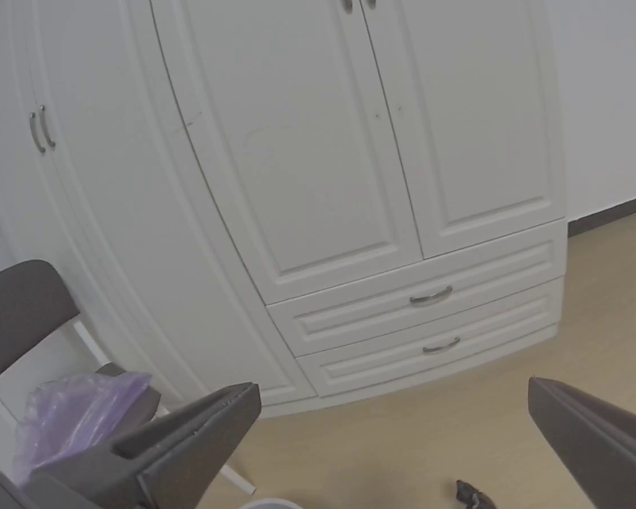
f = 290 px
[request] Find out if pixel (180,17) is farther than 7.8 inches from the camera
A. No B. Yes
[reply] B
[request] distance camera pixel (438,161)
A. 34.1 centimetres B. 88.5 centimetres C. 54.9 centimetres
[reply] C
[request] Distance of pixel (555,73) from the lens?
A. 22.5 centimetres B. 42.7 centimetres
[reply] B
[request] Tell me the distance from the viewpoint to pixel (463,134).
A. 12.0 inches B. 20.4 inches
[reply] B
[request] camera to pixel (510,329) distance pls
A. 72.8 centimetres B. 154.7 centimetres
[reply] A
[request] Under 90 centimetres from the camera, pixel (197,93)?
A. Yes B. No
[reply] A
